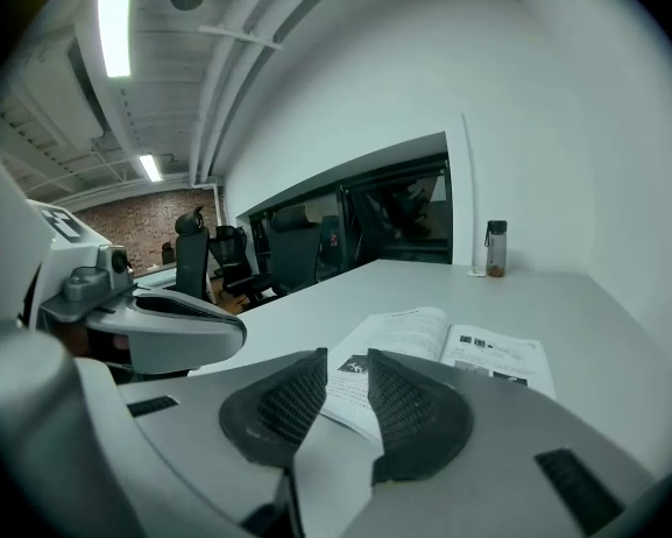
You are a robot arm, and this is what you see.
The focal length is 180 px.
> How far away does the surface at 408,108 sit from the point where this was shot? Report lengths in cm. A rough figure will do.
64 cm
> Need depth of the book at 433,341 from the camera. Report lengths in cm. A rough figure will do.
25 cm
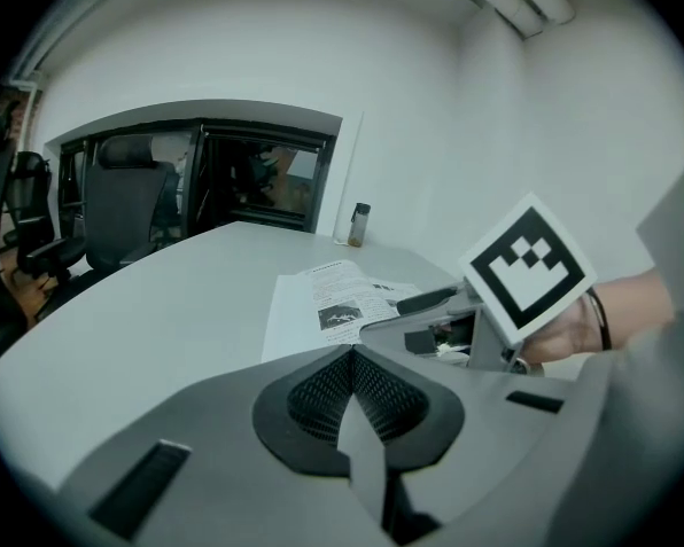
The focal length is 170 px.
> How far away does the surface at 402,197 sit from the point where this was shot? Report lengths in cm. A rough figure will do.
88 cm
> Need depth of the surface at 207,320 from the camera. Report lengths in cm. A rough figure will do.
20 cm
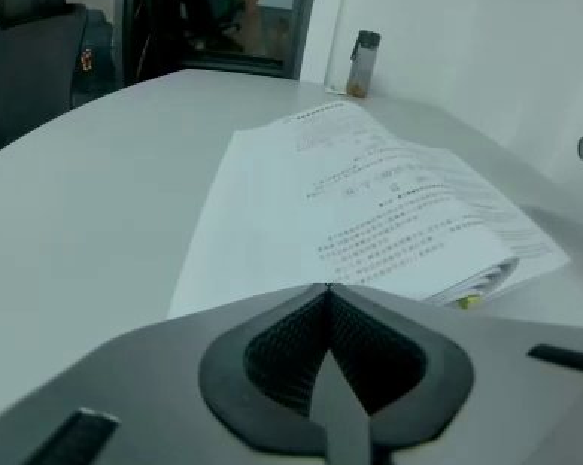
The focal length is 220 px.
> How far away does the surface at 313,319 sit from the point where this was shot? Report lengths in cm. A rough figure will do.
10 cm
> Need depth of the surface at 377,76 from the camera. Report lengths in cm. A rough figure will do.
64 cm
